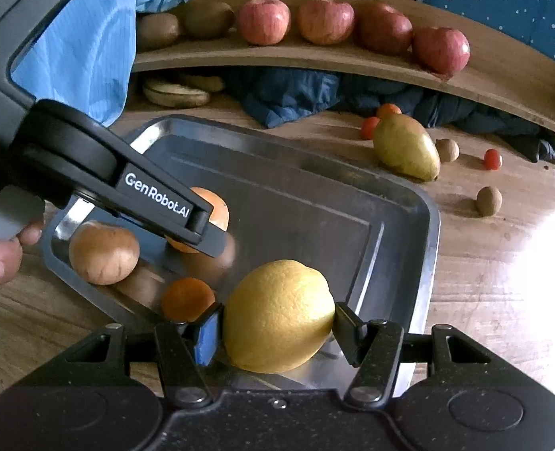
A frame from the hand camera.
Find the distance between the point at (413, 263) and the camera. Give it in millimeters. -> 205 millimeters
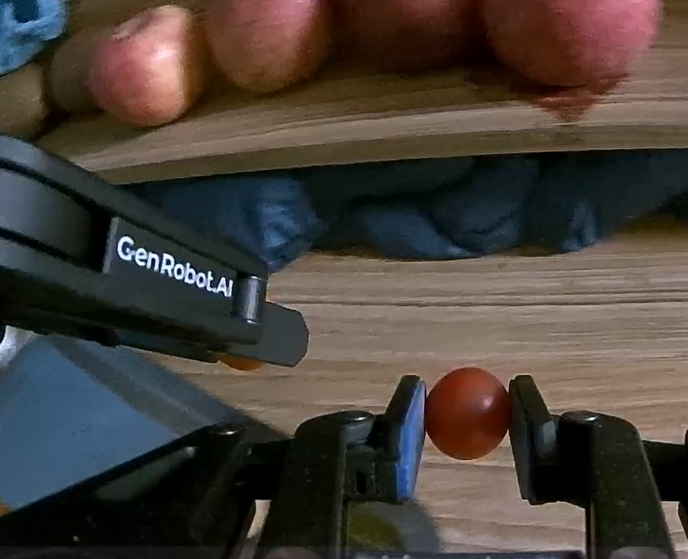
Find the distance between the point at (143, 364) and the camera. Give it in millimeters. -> 266 millimeters
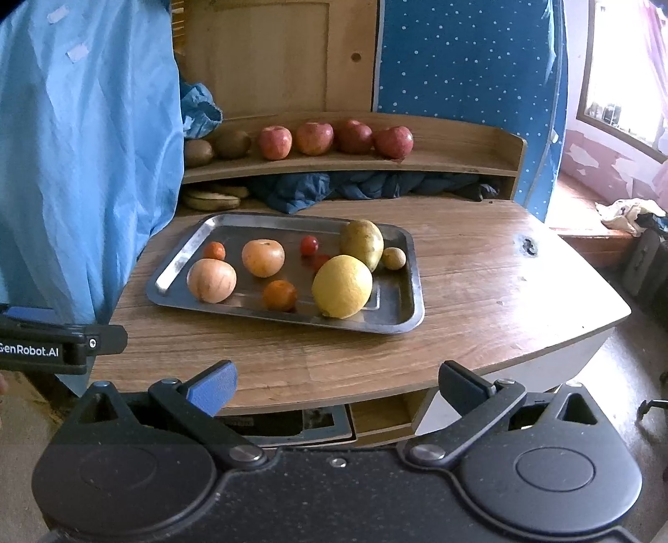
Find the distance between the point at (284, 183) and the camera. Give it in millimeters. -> 488 millimeters
